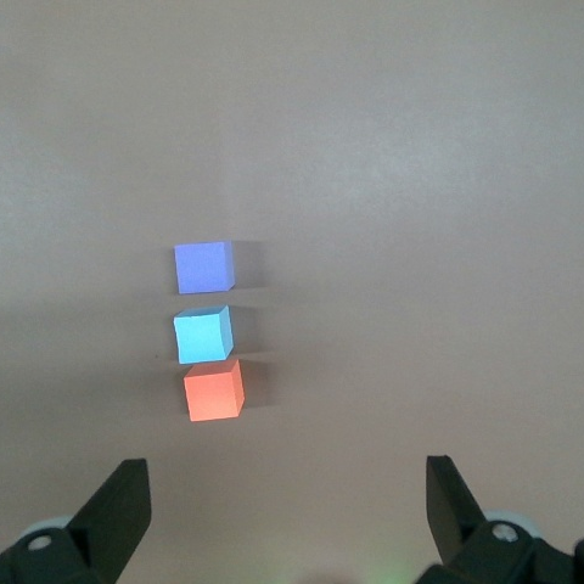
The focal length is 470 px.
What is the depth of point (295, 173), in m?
0.620
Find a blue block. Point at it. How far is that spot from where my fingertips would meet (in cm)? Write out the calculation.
Where the fingertips would meet: pixel (288, 465), depth ~ 16.4 cm
Blue block: pixel (203, 331), depth ~ 58.8 cm
Forward = object depth - fingertip depth = 58.8 - 16.4 = 42.4 cm
Right of the fingertips ~ -13.3 cm
Down from the fingertips ~ -1.3 cm
Distance = sqrt(forward**2 + right**2 + down**2) = sqrt(42.4**2 + (-13.3)**2 + (-1.3)**2) = 44.5 cm
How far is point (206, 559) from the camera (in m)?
0.711
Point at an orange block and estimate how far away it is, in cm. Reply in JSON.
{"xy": [212, 383], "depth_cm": 60.4}
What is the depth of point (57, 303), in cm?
64.5
